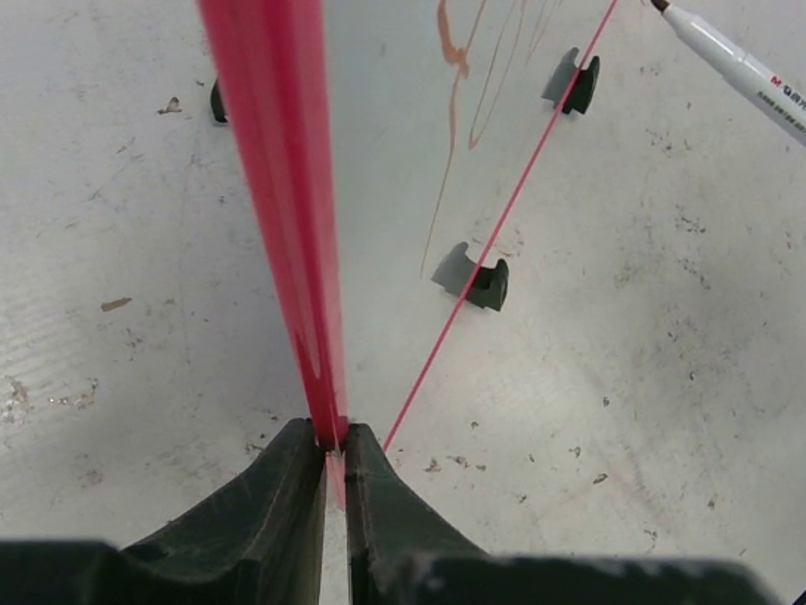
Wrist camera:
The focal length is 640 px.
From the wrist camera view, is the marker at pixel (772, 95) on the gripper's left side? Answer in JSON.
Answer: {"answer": false}
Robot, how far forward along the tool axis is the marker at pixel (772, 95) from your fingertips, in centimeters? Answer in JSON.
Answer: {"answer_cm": 11.3}
